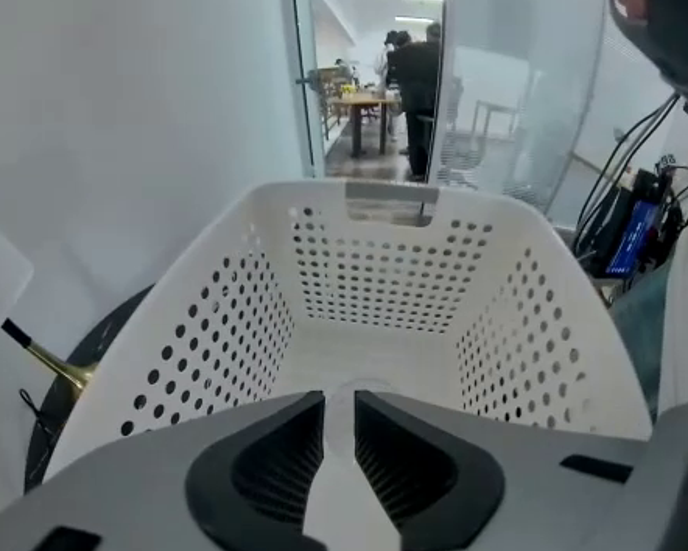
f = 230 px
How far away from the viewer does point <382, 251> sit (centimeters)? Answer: 23.3 centimeters
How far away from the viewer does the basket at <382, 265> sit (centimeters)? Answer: 24.4 centimeters
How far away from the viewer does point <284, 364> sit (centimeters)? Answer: 29.2 centimeters
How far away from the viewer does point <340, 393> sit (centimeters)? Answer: 26.8 centimeters
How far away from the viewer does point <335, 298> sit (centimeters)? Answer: 28.7 centimeters
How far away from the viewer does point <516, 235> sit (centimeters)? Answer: 18.4 centimeters
